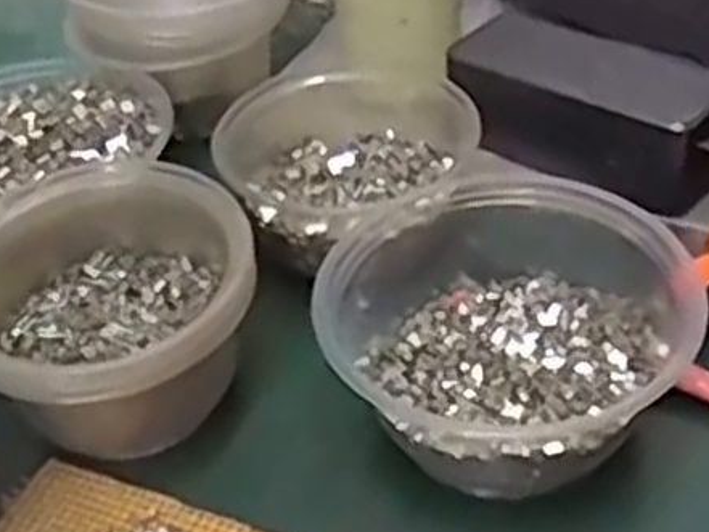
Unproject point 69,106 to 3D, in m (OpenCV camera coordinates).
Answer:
(-0.134, -0.075, 0.534)

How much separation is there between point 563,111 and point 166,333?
211mm

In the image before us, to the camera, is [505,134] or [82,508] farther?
[505,134]

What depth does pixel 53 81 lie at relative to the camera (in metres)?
0.552

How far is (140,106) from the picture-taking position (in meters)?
0.538

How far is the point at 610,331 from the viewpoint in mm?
452

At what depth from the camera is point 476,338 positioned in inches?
18.46

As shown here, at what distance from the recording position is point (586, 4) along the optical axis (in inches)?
24.29

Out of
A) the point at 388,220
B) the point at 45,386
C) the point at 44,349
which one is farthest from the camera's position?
the point at 388,220

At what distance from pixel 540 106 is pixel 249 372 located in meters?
0.181

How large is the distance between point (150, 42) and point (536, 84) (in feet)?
0.596

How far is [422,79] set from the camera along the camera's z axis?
0.563 meters

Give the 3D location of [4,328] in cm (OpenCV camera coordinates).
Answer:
(-13.7, 2.5, 44.7)

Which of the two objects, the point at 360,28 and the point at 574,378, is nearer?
the point at 574,378

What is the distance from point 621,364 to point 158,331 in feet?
0.573

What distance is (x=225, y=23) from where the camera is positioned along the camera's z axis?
53.6cm

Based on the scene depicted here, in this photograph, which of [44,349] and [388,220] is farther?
[388,220]

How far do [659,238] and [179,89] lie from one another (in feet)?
0.872

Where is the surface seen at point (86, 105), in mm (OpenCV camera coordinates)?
(-126, -76, 536)

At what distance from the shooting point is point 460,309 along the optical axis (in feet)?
1.567

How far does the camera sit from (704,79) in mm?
508

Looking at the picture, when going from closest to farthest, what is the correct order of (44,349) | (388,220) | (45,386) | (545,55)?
(45,386) < (44,349) < (388,220) < (545,55)
